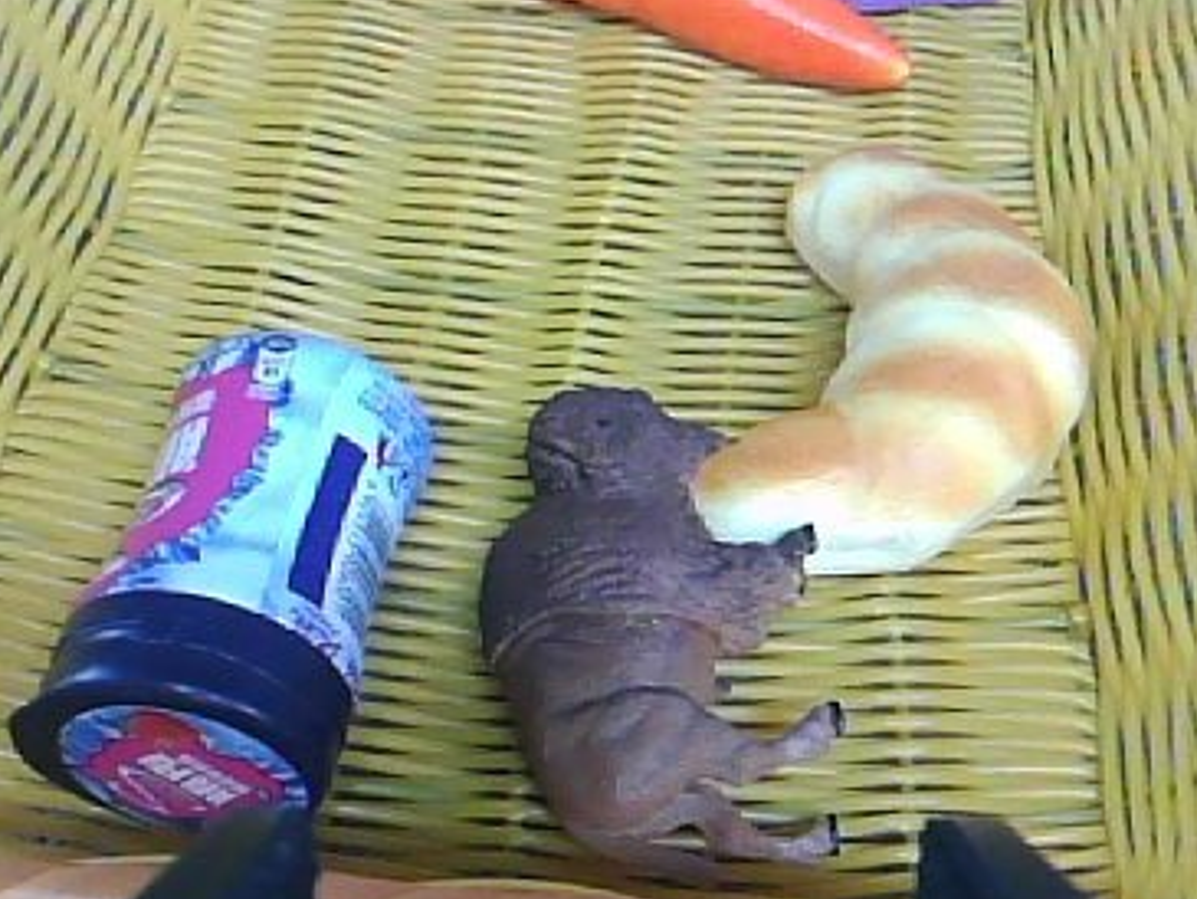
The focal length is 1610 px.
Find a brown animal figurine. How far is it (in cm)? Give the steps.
Position in the image: (614, 605)
Edge pixels: (615, 392), (695, 878)
Size in the image = √((695 − 615)² + (878 − 392)²) = 493 px
True size ≈ 9.0 cm
Distance = focal length × true size ÷ size in the image = 1610 × 9.0 ÷ 493 = 29.4 cm
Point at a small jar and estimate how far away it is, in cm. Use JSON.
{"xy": [191, 703], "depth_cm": 24.1}
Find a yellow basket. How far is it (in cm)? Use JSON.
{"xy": [136, 100], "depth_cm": 37.6}
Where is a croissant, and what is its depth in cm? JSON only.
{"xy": [949, 401], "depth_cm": 30.3}
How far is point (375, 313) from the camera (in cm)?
35.2
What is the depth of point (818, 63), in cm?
39.9
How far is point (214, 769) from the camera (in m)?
0.255
